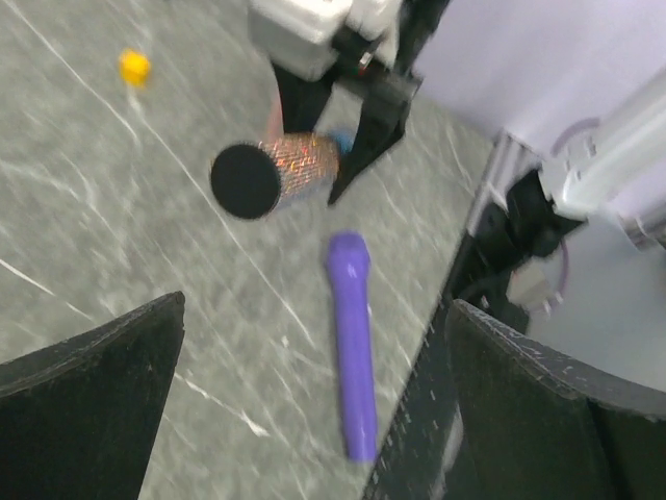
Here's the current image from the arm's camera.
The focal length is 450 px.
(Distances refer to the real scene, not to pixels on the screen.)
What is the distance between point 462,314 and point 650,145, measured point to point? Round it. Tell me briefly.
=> Looks like 39 cm.
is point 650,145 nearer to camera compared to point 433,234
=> Yes
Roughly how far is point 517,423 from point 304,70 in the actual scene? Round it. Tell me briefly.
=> About 17 cm, straight-line.
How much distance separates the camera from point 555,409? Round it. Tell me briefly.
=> Roughly 8 cm.
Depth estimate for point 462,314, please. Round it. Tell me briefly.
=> Approximately 13 cm.
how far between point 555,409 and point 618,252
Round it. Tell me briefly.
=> Around 81 cm, point to point.
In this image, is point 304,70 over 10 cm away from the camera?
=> Yes
